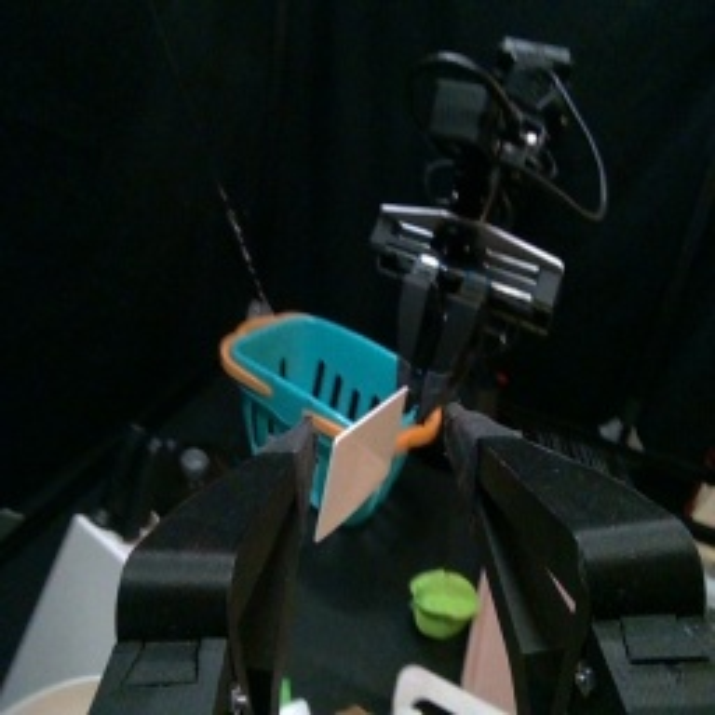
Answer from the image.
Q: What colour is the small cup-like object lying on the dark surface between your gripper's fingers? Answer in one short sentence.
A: It is lime green.
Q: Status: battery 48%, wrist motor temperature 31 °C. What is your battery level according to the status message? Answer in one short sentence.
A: My battery is at 48%.
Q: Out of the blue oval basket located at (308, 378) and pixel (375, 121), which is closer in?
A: The blue oval basket located at (308, 378).
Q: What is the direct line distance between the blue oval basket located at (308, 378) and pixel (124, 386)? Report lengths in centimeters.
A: 24.8 cm.
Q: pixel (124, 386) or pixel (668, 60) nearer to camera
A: Pixel (124, 386).
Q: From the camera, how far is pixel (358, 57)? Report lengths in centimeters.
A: 79.6 cm.
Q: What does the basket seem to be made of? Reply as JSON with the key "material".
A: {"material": "plastic"}
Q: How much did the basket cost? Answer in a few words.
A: Can't tell from the photo.
